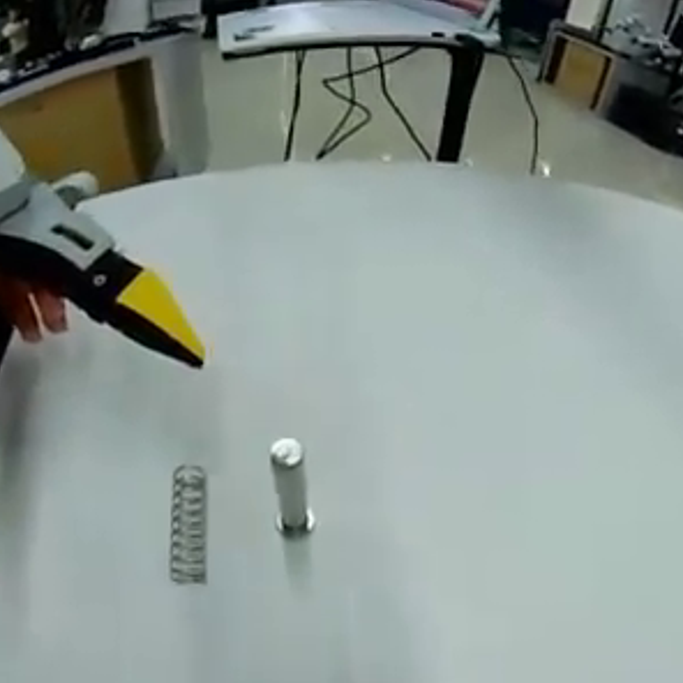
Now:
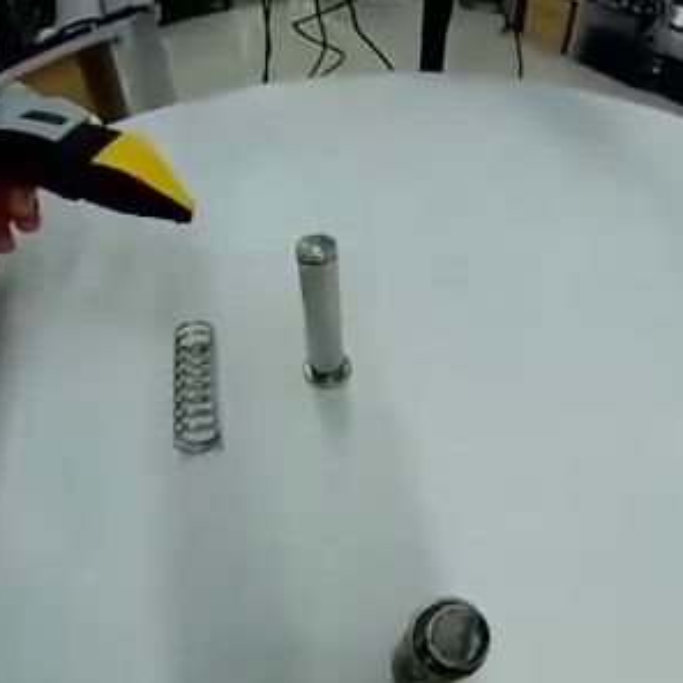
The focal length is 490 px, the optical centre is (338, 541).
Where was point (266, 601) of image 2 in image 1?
out of view
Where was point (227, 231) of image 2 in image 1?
[235, 352]
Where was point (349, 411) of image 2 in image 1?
[310, 561]
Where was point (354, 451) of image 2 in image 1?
[310, 597]
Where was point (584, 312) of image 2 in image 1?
[536, 469]
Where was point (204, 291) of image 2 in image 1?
[209, 417]
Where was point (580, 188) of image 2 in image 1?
[569, 315]
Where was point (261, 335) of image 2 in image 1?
[248, 477]
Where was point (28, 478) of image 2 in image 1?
[49, 574]
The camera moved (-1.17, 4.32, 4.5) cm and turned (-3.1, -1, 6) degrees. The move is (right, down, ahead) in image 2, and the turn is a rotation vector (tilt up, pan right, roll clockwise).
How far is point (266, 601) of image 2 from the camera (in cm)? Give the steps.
Match in image 1: out of view, so can't triangulate
Estimated depth: about 14.4 cm
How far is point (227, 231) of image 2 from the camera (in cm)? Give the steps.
Match in image 1: (235, 352)
Lens distortion: too large to triangulate
Estimated depth: about 20.9 cm
